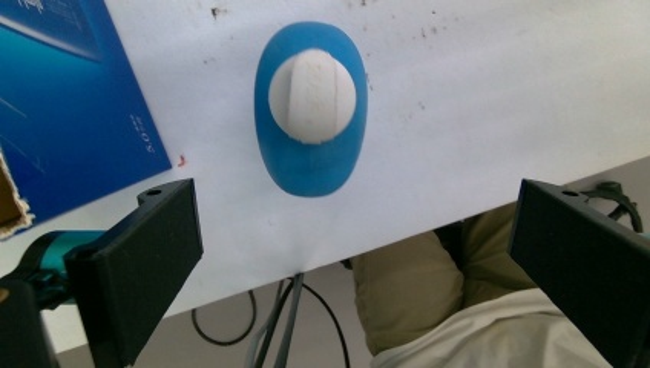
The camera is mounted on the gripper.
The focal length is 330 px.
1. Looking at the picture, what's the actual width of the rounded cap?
32 mm
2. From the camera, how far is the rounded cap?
115 mm
